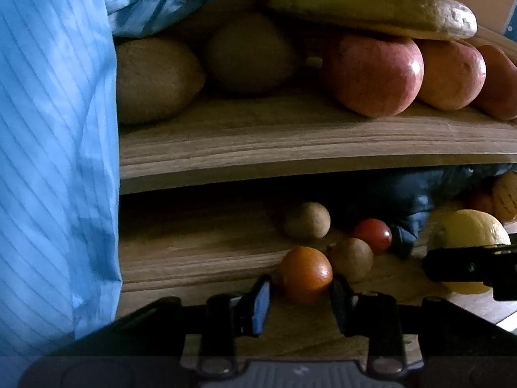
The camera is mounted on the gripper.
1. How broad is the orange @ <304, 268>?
2.6 cm.
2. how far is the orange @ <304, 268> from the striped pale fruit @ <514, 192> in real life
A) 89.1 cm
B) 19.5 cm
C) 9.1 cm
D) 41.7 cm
B) 19.5 cm
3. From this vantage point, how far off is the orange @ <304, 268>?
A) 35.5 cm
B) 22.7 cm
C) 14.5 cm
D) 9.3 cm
C) 14.5 cm
